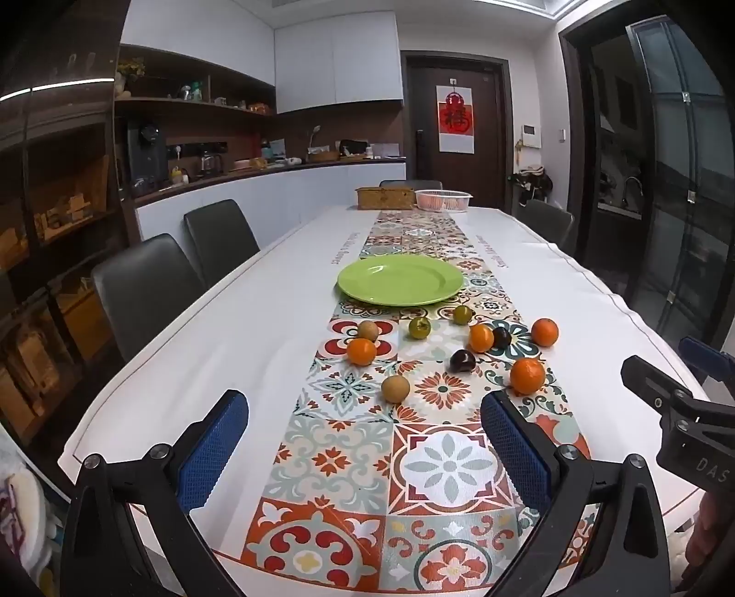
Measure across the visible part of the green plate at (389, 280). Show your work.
Physical size ≈ 21.5 cm
Opposite edges: (337, 280), (463, 280)
Size in pixels = 463 − 337 = 126 px
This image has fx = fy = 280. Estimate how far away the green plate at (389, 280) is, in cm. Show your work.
Depth = focal length × physical size / size in pixels = 280 × 21.5 / 126 = 47.8 cm
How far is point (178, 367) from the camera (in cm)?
31.9
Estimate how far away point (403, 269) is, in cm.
54.4
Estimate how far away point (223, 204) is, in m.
1.140
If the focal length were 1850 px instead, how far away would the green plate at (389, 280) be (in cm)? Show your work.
Depth = focal length × physical size / size in pixels = 1850 × 21.5 / 126 = 315.7 cm
